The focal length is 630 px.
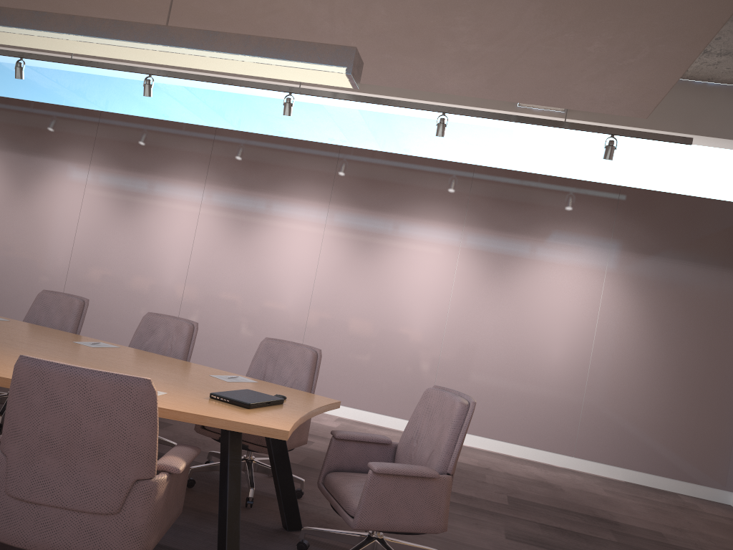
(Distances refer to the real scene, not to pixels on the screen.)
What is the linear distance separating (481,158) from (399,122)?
1.08 meters

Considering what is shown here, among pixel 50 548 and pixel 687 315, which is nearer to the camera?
pixel 50 548

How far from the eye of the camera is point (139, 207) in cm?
772

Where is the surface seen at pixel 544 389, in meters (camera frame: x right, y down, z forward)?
(1.89, 1.22, 6.75)

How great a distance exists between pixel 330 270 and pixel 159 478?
16.7ft

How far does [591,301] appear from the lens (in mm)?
6732

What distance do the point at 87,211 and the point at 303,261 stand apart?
9.30 ft

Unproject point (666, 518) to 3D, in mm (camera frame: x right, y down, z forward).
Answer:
(2521, 2051, 5343)

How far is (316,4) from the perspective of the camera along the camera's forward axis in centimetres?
397

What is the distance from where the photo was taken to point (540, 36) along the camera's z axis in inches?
151

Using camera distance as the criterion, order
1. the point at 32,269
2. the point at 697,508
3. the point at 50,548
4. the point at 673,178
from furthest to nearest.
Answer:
the point at 32,269 → the point at 673,178 → the point at 697,508 → the point at 50,548

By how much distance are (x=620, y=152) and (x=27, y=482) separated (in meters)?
6.70

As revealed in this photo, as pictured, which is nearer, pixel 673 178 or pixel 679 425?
pixel 679 425

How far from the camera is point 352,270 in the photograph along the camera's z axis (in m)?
7.21

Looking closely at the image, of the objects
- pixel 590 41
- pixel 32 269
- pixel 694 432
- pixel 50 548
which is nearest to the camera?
pixel 50 548

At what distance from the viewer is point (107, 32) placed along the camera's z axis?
3.33 m

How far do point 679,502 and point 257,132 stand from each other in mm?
6141

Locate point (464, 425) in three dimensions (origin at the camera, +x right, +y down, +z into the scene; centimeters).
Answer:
(48, 72, 307)

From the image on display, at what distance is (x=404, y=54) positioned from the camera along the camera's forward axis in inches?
177

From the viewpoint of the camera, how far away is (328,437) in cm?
597

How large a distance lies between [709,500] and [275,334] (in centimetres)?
485

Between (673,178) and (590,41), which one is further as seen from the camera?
(673,178)

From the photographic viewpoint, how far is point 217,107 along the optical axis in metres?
8.00
